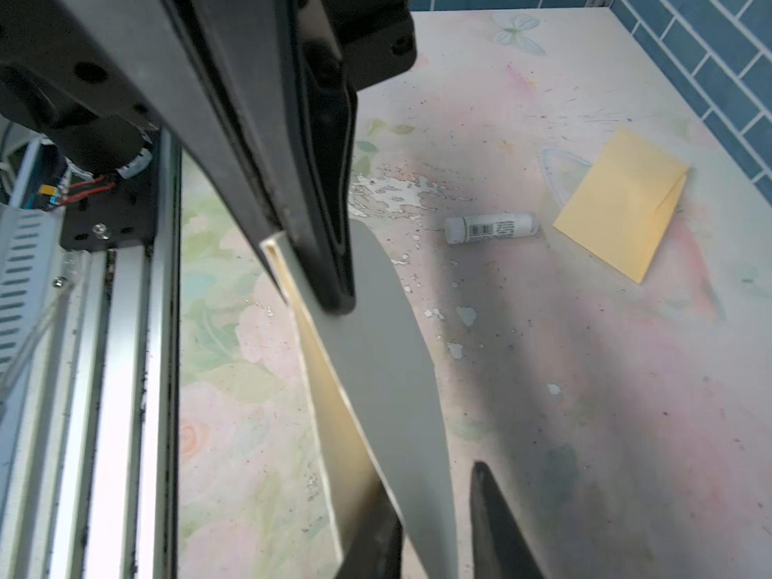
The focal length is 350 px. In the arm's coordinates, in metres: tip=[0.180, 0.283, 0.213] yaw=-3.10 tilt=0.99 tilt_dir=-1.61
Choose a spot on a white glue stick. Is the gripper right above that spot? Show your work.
White glue stick: at (491, 226)
Where the gripper would land: (427, 482)
Gap right in the picture: about 0.088 m
Gap up in the picture: about 0.224 m
Picture right, in the arm's axes = (cos(yaw), sin(yaw)) = (cos(-3.10), sin(-3.10)) = (-0.999, -0.042)
Picture up, in the arm's axes = (-sin(yaw), cos(yaw)) = (0.042, -0.999)
Move = gap right * picture right + gap up * picture up = 0.088 * (-0.999, -0.042) + 0.224 * (0.042, -0.999) = (-0.079, -0.227) m
Goal = tip + move = (0.180, 0.283) + (-0.079, -0.227) = (0.101, 0.056) m
Length of the move = sqrt((-0.079)^2 + (-0.227)^2) = 0.240 m
Lined up (within 0.02 m)? 0.240 >= 0.02, so no
